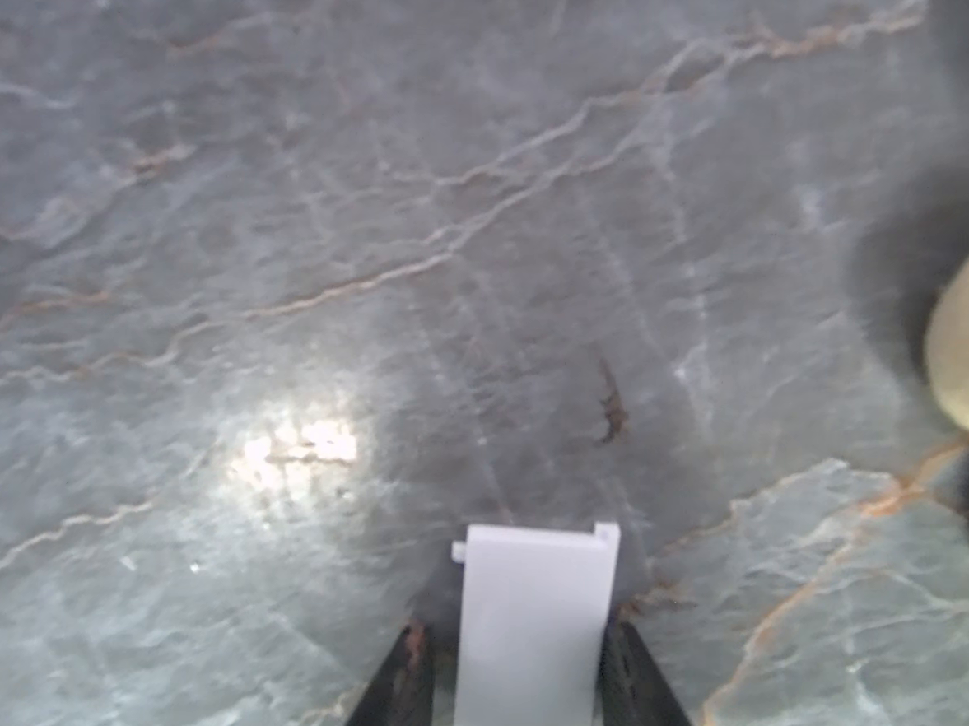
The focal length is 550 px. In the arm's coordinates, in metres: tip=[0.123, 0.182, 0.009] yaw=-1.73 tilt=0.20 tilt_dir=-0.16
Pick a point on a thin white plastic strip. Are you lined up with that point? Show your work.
Thin white plastic strip: pixel (532, 660)
Going straight down, the gripper lands at: (516, 661)
Error right in the picture ≈ 0.003 m
Error up in the picture ≈ 0.000 m
Picture right, in the arm's axes = (cos(yaw), sin(yaw)) = (cos(-1.73), sin(-1.73)) = (-0.159, -0.987)
Picture up, in the arm's axes = (-sin(yaw), cos(yaw)) = (0.987, -0.159)
Move = error right × picture right + error up × picture up = 0.003 × (-0.159, -0.987) + 0.000 × (0.987, -0.159) = (0.000, -0.003) m
Target = tip + move = (0.123, 0.182) + (0.000, -0.003) = (0.123, 0.179) m
Distance to move = √(0.000² + (-0.003)²) = 0.003 m
Lined up (within 0.02 m)? 0.003 < 0.02, so yes
